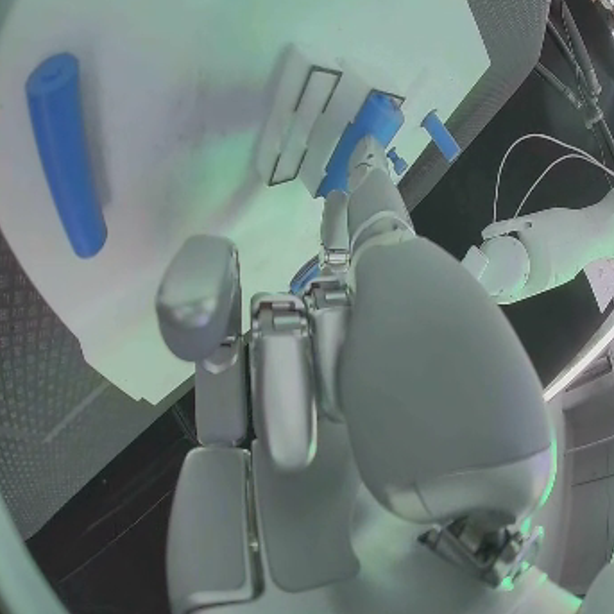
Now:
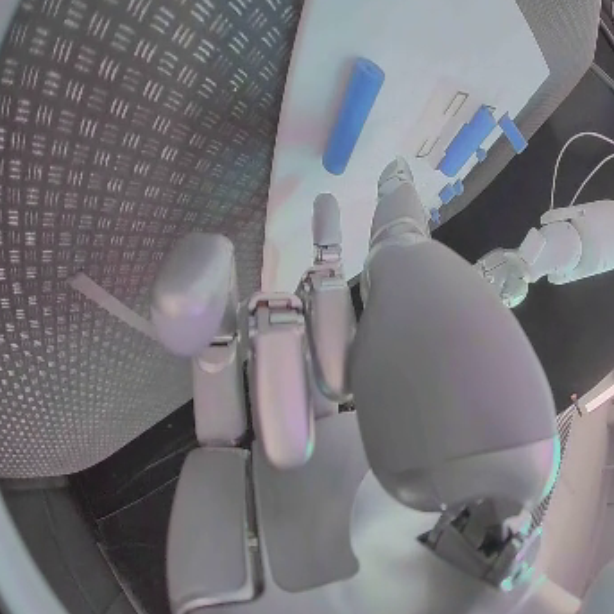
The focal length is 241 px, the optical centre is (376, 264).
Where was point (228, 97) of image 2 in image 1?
moved
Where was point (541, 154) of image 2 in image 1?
[481, 161]
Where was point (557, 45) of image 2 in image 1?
[498, 33]
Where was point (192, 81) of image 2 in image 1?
moved
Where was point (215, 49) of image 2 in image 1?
moved
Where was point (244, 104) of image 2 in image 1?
moved
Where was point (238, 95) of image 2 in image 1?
moved
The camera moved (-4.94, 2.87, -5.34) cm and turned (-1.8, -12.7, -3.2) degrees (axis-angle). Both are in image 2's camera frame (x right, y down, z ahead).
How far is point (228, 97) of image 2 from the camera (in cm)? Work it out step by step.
In image 1: it moved, so can't triangulate
Depth ≈ 7.7 cm
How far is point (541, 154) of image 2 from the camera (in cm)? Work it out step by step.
In image 1: (481, 161)
Lens distortion: too large to triangulate
Depth ≈ 66.3 cm
